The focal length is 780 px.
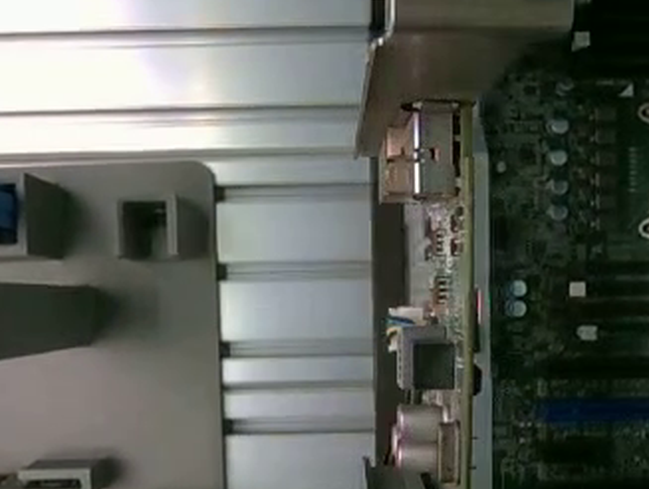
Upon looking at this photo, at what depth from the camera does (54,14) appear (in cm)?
41.7

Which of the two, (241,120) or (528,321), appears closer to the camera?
(528,321)

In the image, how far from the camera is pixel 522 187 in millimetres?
378

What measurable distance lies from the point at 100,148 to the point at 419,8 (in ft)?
1.08

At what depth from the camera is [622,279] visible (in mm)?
372

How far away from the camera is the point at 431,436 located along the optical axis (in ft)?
0.48

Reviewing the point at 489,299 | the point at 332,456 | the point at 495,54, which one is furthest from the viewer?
the point at 332,456

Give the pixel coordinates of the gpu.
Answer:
[441, 334]

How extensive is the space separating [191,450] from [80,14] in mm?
229

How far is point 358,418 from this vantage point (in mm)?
397

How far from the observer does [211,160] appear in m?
0.41

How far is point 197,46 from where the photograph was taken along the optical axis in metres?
0.41

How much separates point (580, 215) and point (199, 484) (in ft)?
0.77

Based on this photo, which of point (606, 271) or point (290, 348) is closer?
point (606, 271)

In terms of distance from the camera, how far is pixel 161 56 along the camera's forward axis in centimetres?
41.3

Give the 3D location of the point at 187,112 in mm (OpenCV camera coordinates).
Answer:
(-69, -66, 410)

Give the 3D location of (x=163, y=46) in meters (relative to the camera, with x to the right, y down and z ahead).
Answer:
(-0.081, -0.099, 0.413)

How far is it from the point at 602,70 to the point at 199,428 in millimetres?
265
